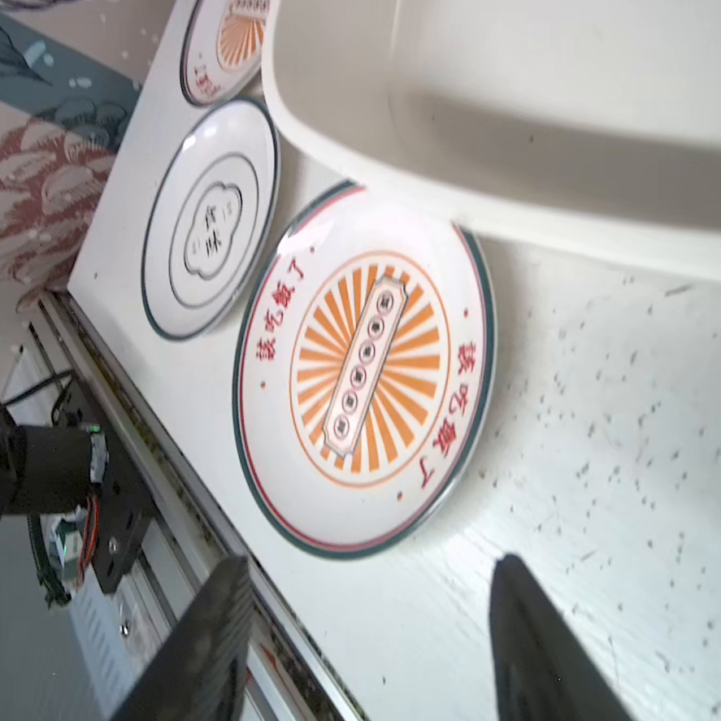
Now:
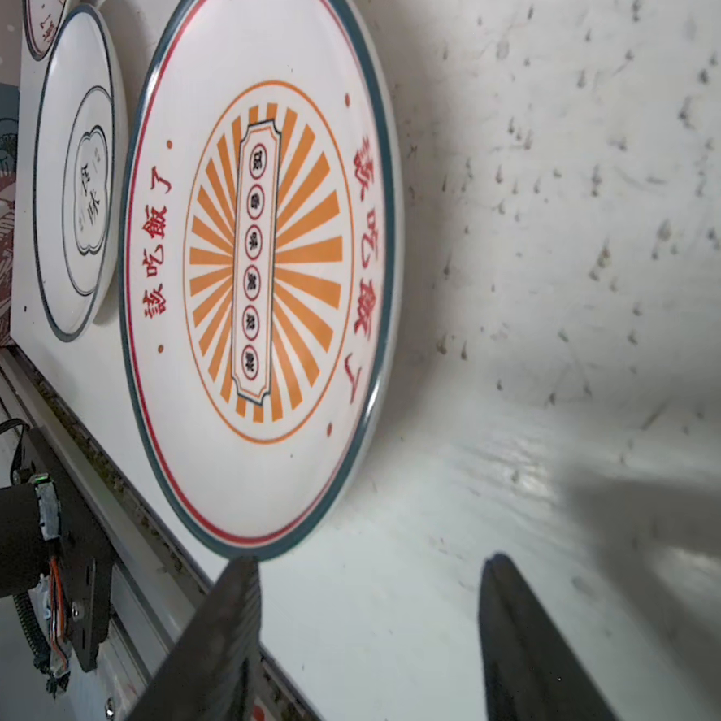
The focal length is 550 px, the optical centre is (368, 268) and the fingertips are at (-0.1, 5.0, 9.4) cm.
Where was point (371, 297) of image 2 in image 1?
[453, 434]
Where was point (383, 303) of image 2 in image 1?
[463, 444]
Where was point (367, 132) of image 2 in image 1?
[476, 341]
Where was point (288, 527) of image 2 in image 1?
[353, 546]
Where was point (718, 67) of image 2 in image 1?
[660, 408]
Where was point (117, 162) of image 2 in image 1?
[265, 242]
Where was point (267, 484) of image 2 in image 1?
[336, 511]
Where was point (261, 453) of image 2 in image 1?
[335, 489]
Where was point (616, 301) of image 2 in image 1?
[585, 492]
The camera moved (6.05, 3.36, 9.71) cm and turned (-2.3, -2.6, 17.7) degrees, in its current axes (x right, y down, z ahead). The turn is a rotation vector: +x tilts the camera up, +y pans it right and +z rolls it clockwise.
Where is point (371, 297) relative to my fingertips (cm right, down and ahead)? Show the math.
Same point in image 1: (453, 434)
Lens distortion: small
Corrected for the turn = (453, 434) rotated by (2.3, 2.6, -17.7) degrees = (521, 375)
Shift in x = 521 − 371 = 150 px
Pixels from centre = 521 − 368 = 153 px
Depth = (focal length × move right − pixels from centre × move ahead) / shift = (550 × 6.05 − 153 × 9.71) / 150 = (3327.5 − 1485.63) / 150 = 1841.87 / 150 = 12.3 cm
Right of the camera = (x − centre x) × depth / focal length = (371 − 368) × 12.3 / 550 = 0.1 cm
Down from the camera = (y − centre y) × depth / focal length = (297 − 268) × 12.3 / 550 = 0.6 cm
From the fingertips = (right, down, depth) − fingertips = (0.1, 0.6, 12.3) − (-0.1, 5.0, 9.4) = (0.2, -4.4, 2.9) cm
Is that point where the fingertips would close? no
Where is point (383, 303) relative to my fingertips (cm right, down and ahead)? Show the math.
Same point in image 1: (463, 444)
Lens distortion: small
Corrected for the turn = (463, 444) rotated by (2.3, 2.6, -17.7) degrees = (533, 381)
Shift in x = 533 − 383 = 150 px
Pixels from centre = 533 − 368 = 165 px
Depth = (focal length × move right − pixels from centre × move ahead) / shift = (550 × 6.05 − 165 × 9.71) / 150 = (3327.5 − 1602.15) / 150 = 1725.35 / 150 = 11.5 cm
Right of the camera = (x − centre x) × depth / focal length = (383 − 368) × 11.5 / 550 = 0.3 cm
Down from the camera = (y − centre y) × depth / focal length = (303 − 268) × 11.5 / 550 = 0.7 cm
From the fingertips = (right, down, depth) − fingertips = (0.3, 0.7, 11.5) − (-0.1, 5.0, 9.4) = (0.4, -4.3, 2.1) cm
Is that point where the fingertips would close? no
